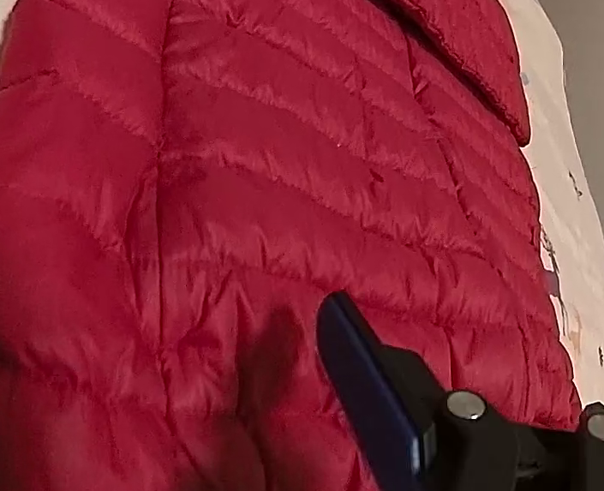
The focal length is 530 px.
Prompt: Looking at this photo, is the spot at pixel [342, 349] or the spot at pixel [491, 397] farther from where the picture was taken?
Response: The spot at pixel [491, 397]

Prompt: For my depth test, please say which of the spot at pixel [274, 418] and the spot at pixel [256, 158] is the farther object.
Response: The spot at pixel [256, 158]

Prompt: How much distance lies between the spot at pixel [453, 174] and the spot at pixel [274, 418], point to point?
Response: About 7.2 in

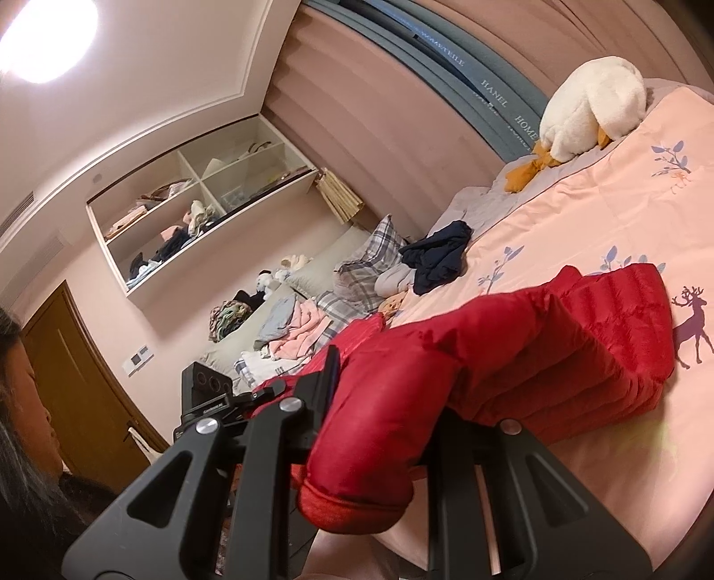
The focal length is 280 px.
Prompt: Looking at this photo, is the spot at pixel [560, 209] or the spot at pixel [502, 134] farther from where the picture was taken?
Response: The spot at pixel [502, 134]

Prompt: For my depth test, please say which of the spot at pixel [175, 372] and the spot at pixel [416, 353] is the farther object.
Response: The spot at pixel [175, 372]

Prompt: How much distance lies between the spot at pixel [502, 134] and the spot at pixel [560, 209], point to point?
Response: About 33.7 in

